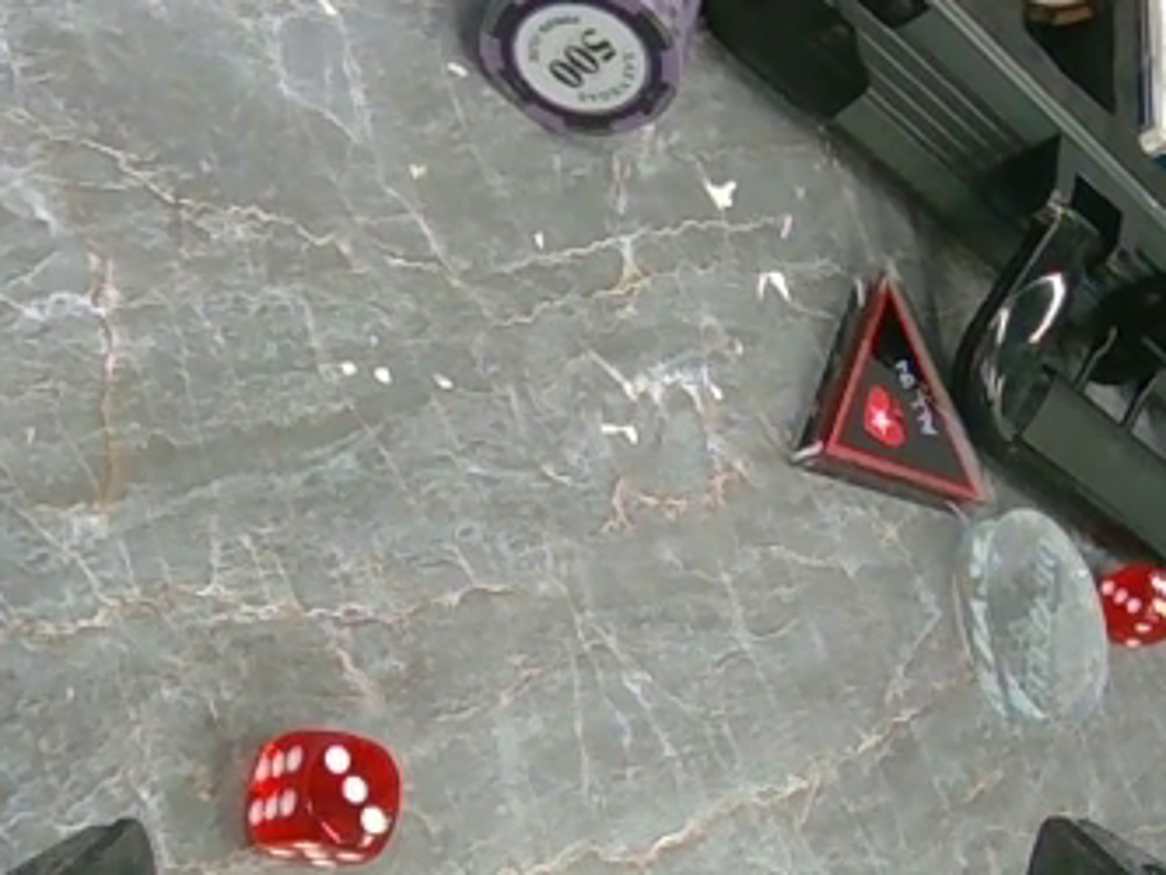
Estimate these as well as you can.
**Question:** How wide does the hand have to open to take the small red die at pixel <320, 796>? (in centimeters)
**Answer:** 2.3 cm

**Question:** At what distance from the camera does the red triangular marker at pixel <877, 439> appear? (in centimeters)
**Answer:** 35.9 cm

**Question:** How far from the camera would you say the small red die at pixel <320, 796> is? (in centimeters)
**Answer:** 22.7 cm

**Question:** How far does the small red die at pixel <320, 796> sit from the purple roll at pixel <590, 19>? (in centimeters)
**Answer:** 16.0 cm

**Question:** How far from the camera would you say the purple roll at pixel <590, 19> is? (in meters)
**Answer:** 0.288 m

